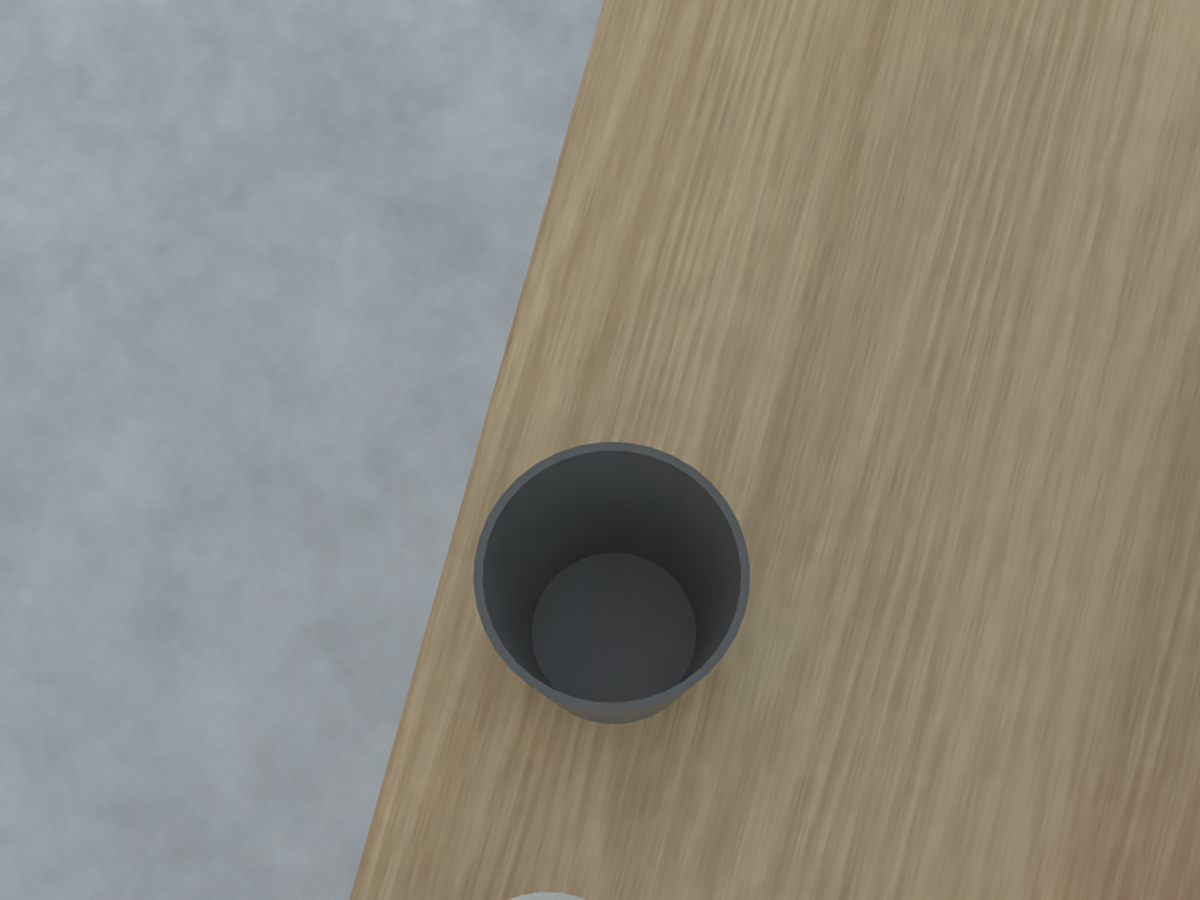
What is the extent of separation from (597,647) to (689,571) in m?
0.044

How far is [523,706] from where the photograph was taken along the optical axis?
1.352 meters

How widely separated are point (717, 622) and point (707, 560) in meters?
0.023

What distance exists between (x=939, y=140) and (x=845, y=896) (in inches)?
11.04

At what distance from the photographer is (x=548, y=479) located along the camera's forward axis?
1285mm

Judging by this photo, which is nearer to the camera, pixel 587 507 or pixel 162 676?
pixel 587 507

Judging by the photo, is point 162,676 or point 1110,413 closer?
point 1110,413

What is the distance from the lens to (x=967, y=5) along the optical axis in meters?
1.417

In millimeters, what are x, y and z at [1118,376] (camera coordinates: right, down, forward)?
(187, -26, 1380)

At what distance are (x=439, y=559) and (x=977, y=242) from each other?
0.792 metres

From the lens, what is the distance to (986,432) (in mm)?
1375

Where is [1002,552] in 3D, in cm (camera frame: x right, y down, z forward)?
(14.3, 3.6, 136.4)

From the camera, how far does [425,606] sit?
2.133 meters

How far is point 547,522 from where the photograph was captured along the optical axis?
1.315m

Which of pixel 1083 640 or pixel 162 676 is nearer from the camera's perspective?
pixel 1083 640

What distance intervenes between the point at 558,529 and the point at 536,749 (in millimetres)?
81

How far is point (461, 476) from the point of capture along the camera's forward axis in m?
2.152

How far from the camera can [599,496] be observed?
1313 mm

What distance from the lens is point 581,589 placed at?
135.8 cm

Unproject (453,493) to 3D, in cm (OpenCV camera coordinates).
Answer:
(-8.2, 2.4, 214.9)

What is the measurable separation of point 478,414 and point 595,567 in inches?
31.74
